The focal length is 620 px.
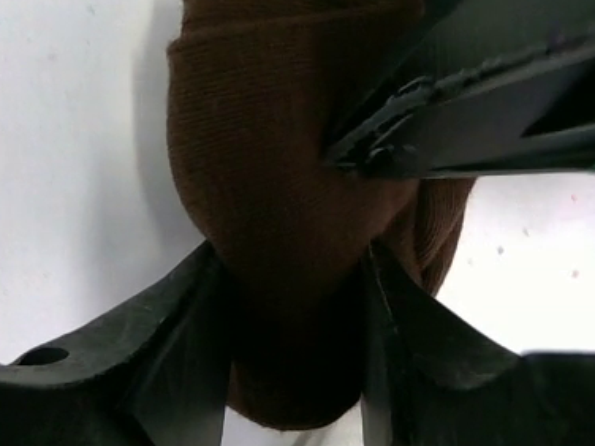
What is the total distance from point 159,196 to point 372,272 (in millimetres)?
59

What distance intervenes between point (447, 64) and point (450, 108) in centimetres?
1.1

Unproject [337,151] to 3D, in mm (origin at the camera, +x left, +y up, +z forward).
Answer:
(-7, 13, 109)

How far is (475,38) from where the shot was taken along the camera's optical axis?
73mm

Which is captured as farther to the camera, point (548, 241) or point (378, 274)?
point (548, 241)

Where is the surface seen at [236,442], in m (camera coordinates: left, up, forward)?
(0.018, -0.064, 0.189)

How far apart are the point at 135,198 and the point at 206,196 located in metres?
0.040

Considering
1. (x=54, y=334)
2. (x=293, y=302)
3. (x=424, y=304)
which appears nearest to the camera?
(x=424, y=304)

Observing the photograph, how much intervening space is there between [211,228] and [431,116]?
4.8 cm

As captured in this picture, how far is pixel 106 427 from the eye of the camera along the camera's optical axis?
0.066m

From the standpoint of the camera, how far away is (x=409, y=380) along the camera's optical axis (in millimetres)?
75

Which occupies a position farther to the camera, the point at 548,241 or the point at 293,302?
the point at 548,241

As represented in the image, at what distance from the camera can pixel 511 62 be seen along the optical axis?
0.216 feet

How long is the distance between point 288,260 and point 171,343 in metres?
0.034

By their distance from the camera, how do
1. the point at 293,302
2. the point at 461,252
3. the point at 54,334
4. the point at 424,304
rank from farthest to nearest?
the point at 461,252 > the point at 54,334 > the point at 293,302 > the point at 424,304

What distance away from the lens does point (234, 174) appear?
110mm

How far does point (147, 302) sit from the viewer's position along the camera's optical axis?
0.328 feet

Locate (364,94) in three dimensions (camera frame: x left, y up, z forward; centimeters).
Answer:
(-1.1, 2.2, 10.3)

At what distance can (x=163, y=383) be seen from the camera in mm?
88

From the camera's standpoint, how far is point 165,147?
5.66 inches

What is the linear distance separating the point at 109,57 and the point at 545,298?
5.82 inches

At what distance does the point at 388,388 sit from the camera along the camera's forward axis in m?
0.092
